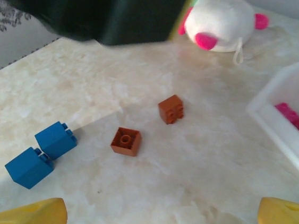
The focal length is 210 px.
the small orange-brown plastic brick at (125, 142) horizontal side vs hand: left
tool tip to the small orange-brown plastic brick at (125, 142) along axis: 188 millimeters
